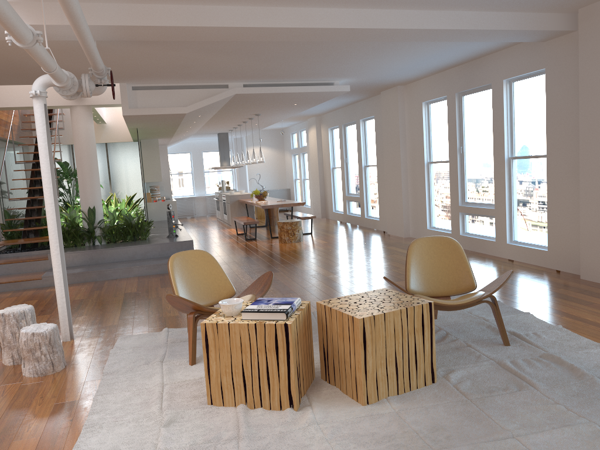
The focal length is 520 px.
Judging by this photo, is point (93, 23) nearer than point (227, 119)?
Yes

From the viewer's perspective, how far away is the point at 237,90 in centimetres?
764

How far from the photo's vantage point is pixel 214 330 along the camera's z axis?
3.02 meters

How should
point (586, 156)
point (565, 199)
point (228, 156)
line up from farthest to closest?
point (228, 156) > point (565, 199) > point (586, 156)

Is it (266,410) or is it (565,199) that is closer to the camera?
(266,410)

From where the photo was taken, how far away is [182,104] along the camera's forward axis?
24.8 feet

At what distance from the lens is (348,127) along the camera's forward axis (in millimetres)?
12074

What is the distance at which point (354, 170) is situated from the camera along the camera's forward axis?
39.3ft

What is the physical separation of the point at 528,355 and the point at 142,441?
8.26 feet

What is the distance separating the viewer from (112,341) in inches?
177

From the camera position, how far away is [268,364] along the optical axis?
9.71ft

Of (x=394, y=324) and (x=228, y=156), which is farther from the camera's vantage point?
(x=228, y=156)

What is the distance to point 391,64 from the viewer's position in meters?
7.13

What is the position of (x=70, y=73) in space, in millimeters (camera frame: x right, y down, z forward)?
(-2021, -1335, 4579)

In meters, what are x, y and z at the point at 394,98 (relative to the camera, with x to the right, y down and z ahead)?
(1.69, -2.28, 9.33)

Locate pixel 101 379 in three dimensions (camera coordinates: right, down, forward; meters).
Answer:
(-1.39, 1.08, 3.64)

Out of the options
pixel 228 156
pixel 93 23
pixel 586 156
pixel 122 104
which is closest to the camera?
pixel 93 23

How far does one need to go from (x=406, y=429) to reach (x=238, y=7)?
3.61 metres

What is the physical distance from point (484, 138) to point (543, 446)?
5.53 metres

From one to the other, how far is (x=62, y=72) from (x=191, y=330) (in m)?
2.28

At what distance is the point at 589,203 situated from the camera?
538 cm

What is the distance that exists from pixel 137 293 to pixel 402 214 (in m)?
5.04

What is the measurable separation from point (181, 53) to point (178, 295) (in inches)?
114
